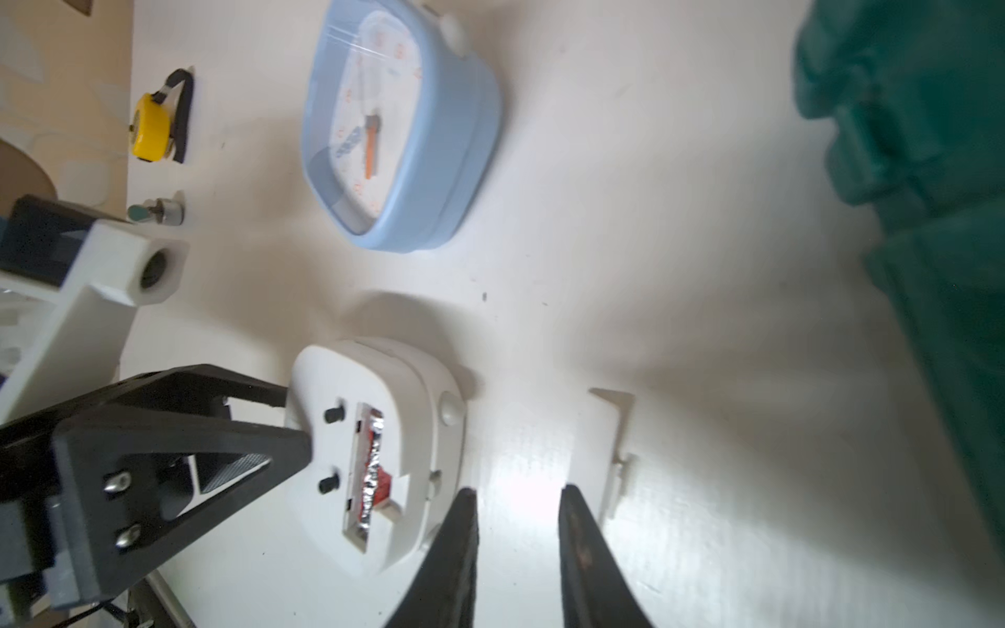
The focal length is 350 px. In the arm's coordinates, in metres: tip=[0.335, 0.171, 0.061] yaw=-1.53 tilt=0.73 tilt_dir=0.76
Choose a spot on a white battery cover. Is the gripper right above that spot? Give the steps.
White battery cover: pixel (595, 450)
Where the gripper would land: (576, 454)
Error right in the picture ≈ 0.007 m
Error up in the picture ≈ 0.003 m
Picture right, in the arm's axes = (cos(yaw), sin(yaw)) = (cos(-1.53), sin(-1.53)) = (0.041, -0.999)
Picture up, in the arm's axes = (-sin(yaw), cos(yaw)) = (0.999, 0.041)
Move = error right · picture right + error up · picture up = 0.007 · (0.041, -0.999) + 0.003 · (0.999, 0.041) = (0.003, -0.007) m
Target = tip + move = (0.335, 0.171) + (0.003, -0.007) = (0.338, 0.164) m
Length of the move = √(0.003² + (-0.007)²) = 0.008 m
Lined up (within 0.02 m)? 0.008 < 0.02, so yes
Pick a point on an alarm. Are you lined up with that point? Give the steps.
Alarm: pixel (413, 392)
Where the gripper would land: (576, 454)
Error right in the picture ≈ -0.063 m
Error up in the picture ≈ 0.021 m
Picture right, in the arm's axes = (cos(yaw), sin(yaw)) = (cos(-1.53), sin(-1.53)) = (0.041, -0.999)
Picture up, in the arm's axes = (-sin(yaw), cos(yaw)) = (0.999, 0.041)
Move = error right · picture right + error up · picture up = -0.063 · (0.041, -0.999) + 0.021 · (0.999, 0.041) = (0.018, 0.064) m
Target = tip + move = (0.335, 0.171) + (0.018, 0.064) = (0.353, 0.235) m
Length of the move = √(0.018² + 0.064²) = 0.066 m
Lined up (within 0.02 m)? 0.066 ≥ 0.02, so no
